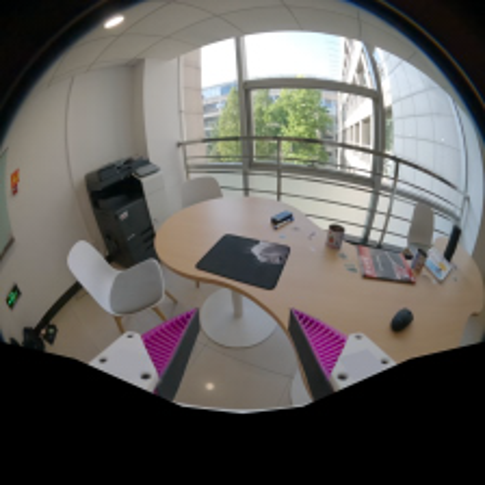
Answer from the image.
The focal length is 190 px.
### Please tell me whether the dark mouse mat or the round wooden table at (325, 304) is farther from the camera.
dark mouse mat

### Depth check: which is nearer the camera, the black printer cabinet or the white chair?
white chair

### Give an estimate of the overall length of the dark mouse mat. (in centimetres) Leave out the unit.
29

